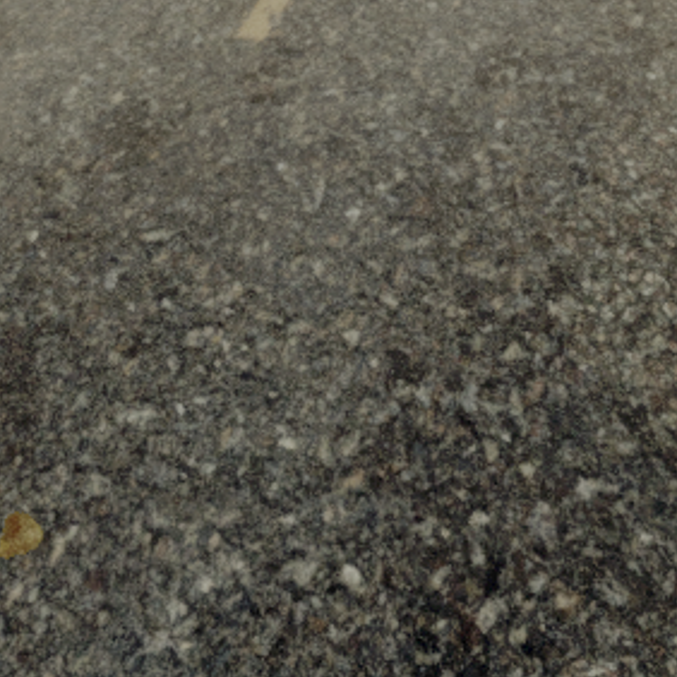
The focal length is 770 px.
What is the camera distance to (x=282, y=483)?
2917 millimetres

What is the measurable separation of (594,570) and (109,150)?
2.85m

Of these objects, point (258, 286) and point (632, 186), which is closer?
point (258, 286)

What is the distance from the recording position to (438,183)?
3741mm

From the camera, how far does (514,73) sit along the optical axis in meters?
4.17

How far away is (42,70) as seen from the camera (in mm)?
4165

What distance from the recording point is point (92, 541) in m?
2.75

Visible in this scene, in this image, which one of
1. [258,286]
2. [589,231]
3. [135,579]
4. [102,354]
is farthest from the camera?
[589,231]

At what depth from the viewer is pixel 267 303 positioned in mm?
3338

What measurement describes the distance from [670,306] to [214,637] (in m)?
2.26

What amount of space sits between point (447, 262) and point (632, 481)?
1.11 meters

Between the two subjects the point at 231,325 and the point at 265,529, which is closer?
the point at 265,529

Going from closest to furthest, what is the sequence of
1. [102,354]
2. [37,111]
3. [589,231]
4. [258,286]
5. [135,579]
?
[135,579]
[102,354]
[258,286]
[589,231]
[37,111]

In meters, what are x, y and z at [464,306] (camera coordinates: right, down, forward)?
(0.50, -0.15, 3.38)

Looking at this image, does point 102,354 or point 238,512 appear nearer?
point 238,512

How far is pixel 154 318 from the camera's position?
327 centimetres

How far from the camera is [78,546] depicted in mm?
2738

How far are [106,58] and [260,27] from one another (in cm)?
91

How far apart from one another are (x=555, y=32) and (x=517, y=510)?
2733mm

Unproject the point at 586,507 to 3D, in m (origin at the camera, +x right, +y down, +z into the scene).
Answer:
(0.84, 0.59, 2.97)

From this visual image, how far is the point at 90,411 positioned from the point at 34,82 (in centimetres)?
220

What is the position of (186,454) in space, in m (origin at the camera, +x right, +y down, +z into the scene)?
(-0.61, 0.45, 2.95)

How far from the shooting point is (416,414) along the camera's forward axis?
10.2 ft
